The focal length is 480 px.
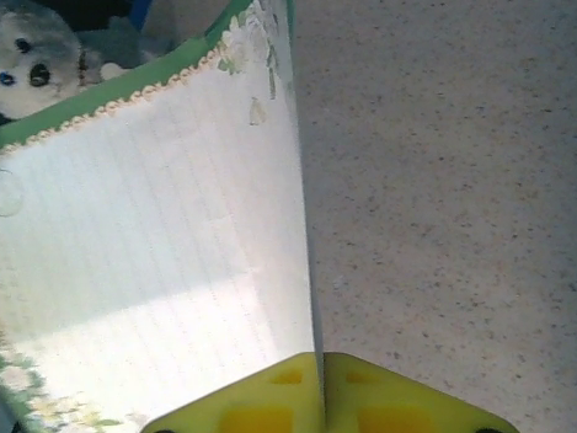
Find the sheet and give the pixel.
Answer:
[156,267]

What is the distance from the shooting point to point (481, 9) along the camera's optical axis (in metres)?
0.34

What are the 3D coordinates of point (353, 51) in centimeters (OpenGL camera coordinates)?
(5.7, 14.5, -41.4)

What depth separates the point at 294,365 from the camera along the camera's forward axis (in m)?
0.09

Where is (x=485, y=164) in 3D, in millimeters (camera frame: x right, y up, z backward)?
(134, 36, -320)

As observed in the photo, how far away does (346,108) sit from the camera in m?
0.41

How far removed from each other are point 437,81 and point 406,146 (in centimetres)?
5.4

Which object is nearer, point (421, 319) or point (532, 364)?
point (532, 364)

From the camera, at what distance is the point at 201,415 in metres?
0.07

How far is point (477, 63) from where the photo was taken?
1.104 feet

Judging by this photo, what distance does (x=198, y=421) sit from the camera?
0.07m

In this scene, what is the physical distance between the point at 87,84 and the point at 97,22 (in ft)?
0.88

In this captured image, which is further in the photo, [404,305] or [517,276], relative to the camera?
[404,305]

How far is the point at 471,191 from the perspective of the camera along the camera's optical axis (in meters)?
0.32

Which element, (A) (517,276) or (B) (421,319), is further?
(B) (421,319)

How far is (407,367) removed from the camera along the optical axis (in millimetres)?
329

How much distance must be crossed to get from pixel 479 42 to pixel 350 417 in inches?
13.32

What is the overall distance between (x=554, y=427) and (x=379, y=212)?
0.18 m
